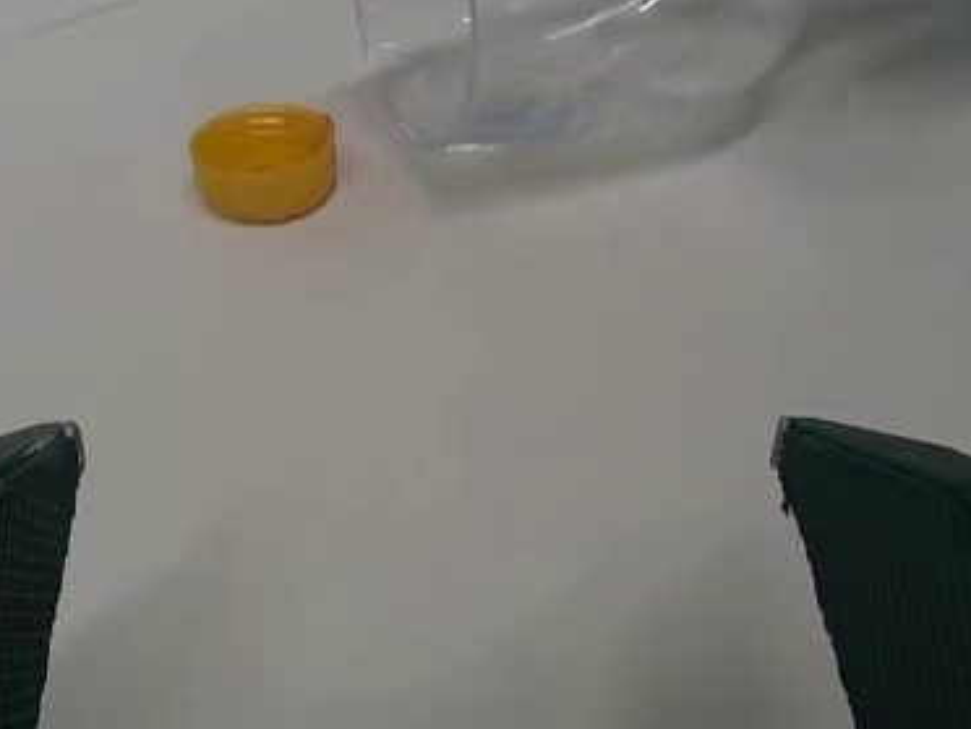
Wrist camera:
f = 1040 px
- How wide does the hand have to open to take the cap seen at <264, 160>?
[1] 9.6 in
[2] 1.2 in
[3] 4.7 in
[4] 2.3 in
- 2
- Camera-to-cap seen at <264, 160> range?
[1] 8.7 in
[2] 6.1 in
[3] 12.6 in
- 1
